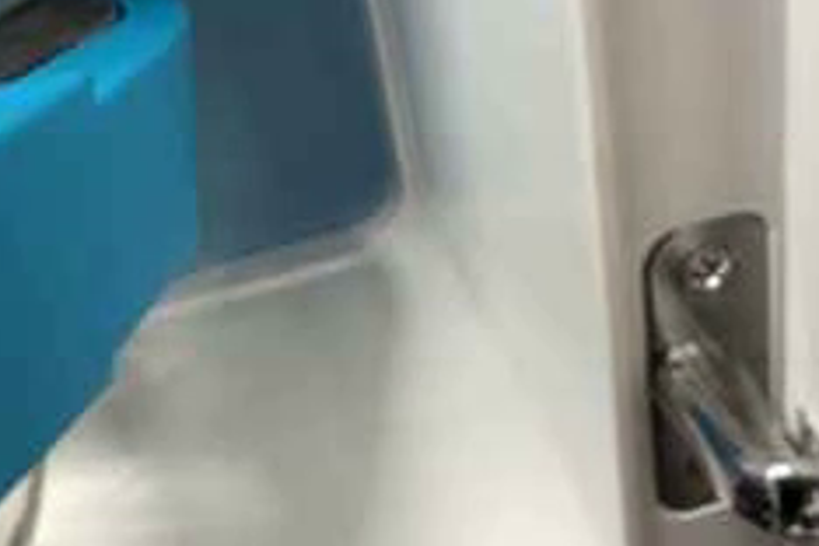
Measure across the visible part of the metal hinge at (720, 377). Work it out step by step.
Real size ≈ 2.8 cm
Edges: (659, 245), (795, 537)
Size in the image = √((795 − 659)² + (537 − 245)²) = 322 px
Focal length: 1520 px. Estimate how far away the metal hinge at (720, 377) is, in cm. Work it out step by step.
Depth = focal length × real size / size in the image = 1520 × 2.8 / 322 = 13.2 cm
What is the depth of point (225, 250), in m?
0.23
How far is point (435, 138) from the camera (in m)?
0.20
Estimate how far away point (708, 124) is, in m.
0.13
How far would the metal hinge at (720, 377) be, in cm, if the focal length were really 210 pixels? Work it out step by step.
Depth = focal length × real size / size in the image = 210 × 2.8 / 322 = 1.8 cm
